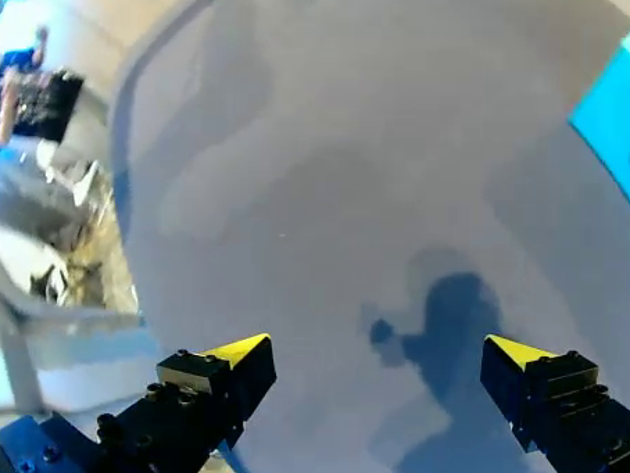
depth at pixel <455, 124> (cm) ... 26.7
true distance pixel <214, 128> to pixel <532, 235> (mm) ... 437
